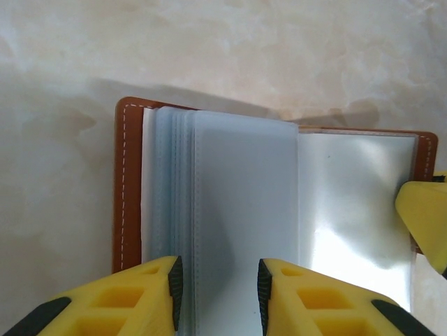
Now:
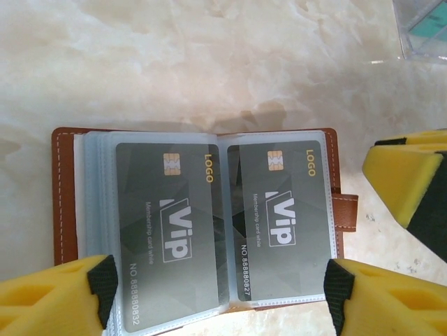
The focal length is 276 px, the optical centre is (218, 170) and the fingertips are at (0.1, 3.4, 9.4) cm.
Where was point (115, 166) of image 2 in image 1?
[196, 153]
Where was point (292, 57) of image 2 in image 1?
[393, 51]
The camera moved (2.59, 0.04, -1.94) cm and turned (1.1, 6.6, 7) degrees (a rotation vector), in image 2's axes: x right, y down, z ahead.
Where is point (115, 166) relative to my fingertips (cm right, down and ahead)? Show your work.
Match in image 1: (196, 153)
Lens distortion: small
Without the rotation = (196, 153) rotated by (-1.1, -6.6, -7) degrees = (162, 163)
Parallax in x = 162 - 115 = 47 px
Pixels from centre = 162 - 218 = -56 px
Depth = (focal length · move right - pixels from centre · move ahead) / parallax = (276 · 2.59 - (-56) · (-1.94)) / 47 = (714.84 - 108.64) / 47 = 606.2 / 47 = 12.9 cm
Right of the camera = (x - centre x) · depth / focal length = (115 - 218) · 12.9 / 276 = -4.8 cm
Down from the camera = (y - centre y) · depth / focal length = (166 - 170) · 12.9 / 276 = -0.2 cm
Offset = (right, down, depth) - fingertips = (-4.8, -0.2, 12.9) - (0.1, 3.4, 9.4) = (-4.9, -3.6, 3.5) cm
Between the fingers? no
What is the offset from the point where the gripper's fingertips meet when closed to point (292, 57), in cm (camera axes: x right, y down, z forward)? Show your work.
Match in image 1: (393, 51)
Lens distortion: small
Without the rotation = (393, 51) rotated by (-1.1, -6.6, -7) degrees = (336, 47)
Parallax in x = 336 - 292 = 44 px
Pixels from centre = 336 - 218 = 118 px
Depth = (focal length · move right - pixels from centre · move ahead) / parallax = (276 · 2.59 - 118 · (-1.94)) / 44 = (714.84 - (-228.92)) / 44 = 943.76 / 44 = 21.4 cm
Right of the camera = (x - centre x) · depth / focal length = (292 - 218) · 21.4 / 276 = 5.7 cm
Down from the camera = (y - centre y) · depth / focal length = (57 - 170) · 21.4 / 276 = -8.8 cm
Offset = (right, down, depth) - fingertips = (5.7, -8.8, 21.4) - (0.1, 3.4, 9.4) = (5.6, -12.2, 12.0) cm
Between the fingers? no
